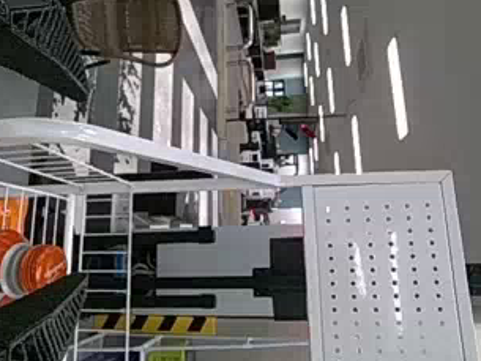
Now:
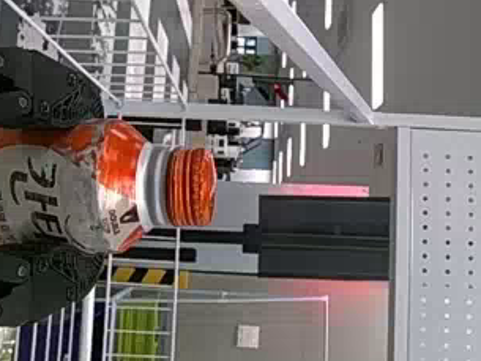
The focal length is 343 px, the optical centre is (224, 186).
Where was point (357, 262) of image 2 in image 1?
hidden
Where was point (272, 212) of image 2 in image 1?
[281, 255]
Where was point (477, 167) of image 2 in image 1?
[373, 215]
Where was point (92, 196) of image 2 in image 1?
out of view
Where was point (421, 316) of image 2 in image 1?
[335, 351]
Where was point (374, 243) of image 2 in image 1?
hidden
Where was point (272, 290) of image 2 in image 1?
[300, 334]
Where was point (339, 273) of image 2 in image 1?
hidden
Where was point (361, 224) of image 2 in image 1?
hidden
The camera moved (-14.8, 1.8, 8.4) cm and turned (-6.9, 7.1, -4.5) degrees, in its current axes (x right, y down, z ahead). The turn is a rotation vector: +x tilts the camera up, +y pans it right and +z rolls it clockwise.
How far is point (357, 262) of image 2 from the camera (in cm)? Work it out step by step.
In image 1: hidden, so can't triangulate
Depth: about 133.1 cm
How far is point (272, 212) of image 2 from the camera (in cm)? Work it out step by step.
In image 1: (281, 255)
Lens distortion: small
Without the rotation = (281, 255) rotated by (6.9, -7.1, 4.5) degrees = (234, 215)
Disparity in x = 234 - 272 = -38 px
Pixels from centre = 234 - 224 = 10 px
Depth = (focal length * move right - pixels from centre * move ahead) / disparity = (343 * (-14.8) - 10 * 8.4) / (-38) = (-5076.4 - 84) / (-38) = -5160.4 / (-38) = 135.8 cm
